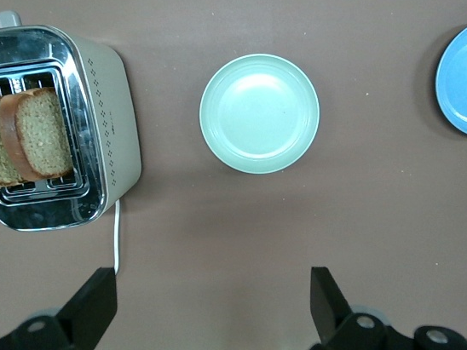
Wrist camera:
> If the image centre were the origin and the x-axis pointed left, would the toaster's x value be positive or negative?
Positive.
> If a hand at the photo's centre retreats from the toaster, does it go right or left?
Right.
